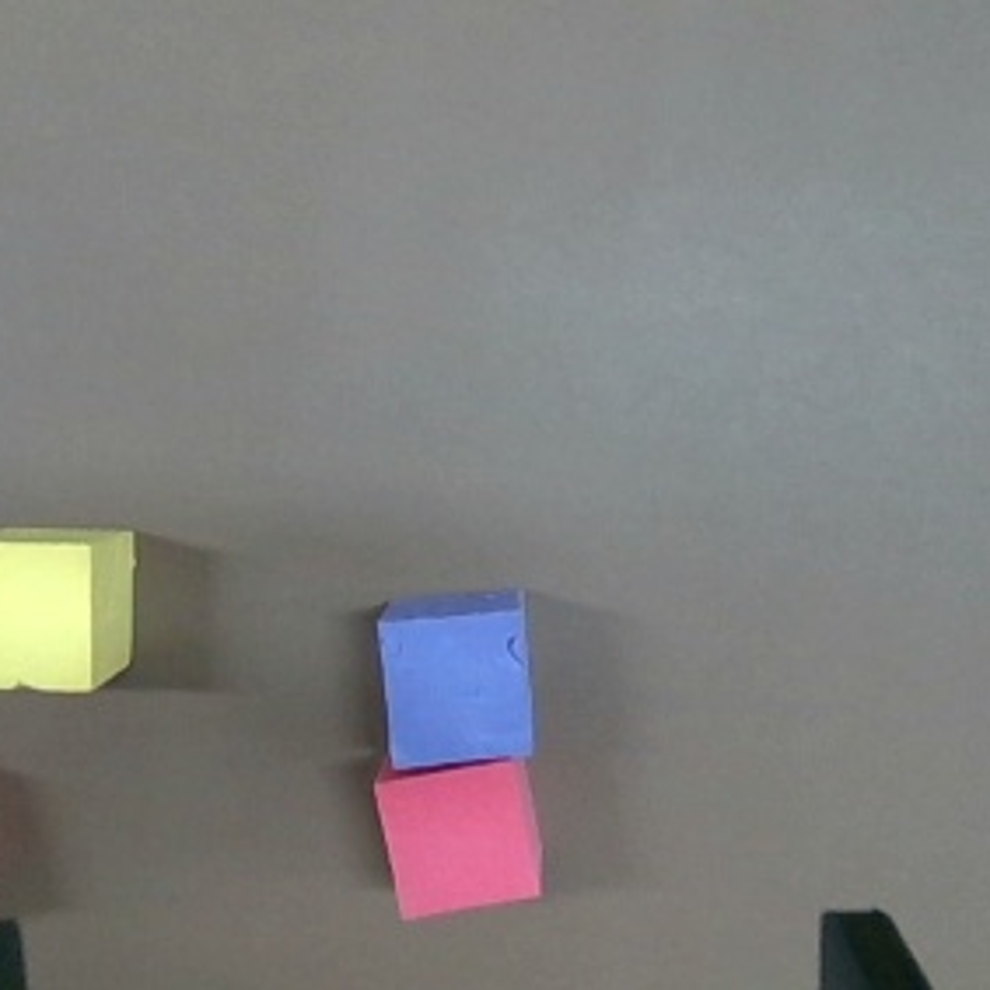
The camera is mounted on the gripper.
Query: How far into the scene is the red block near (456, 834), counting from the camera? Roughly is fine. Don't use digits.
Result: Fifty-six centimetres.
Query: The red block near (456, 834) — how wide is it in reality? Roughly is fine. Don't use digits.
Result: Six centimetres.
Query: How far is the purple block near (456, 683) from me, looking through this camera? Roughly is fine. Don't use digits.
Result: Fifty-six centimetres.
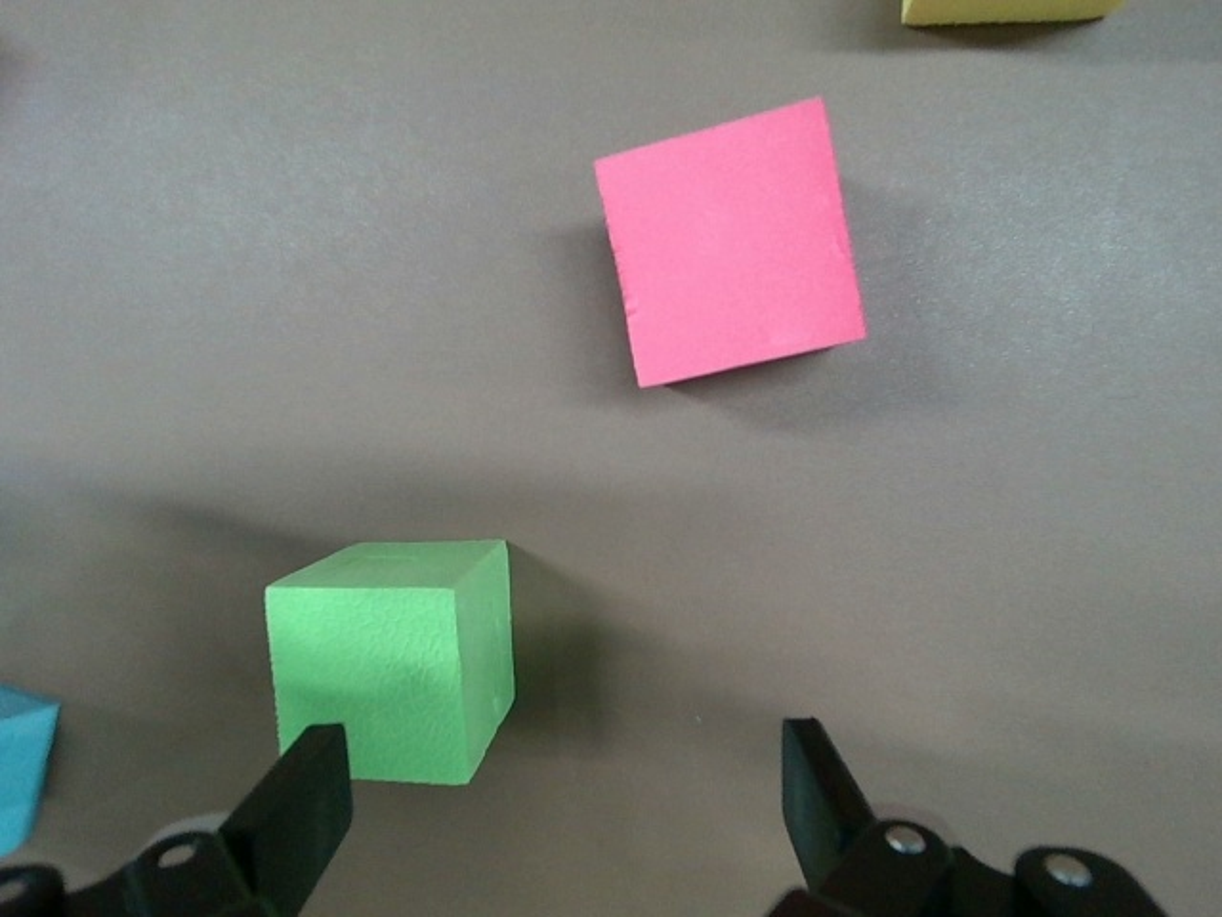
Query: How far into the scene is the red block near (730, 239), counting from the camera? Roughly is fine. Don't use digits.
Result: Eighteen centimetres.
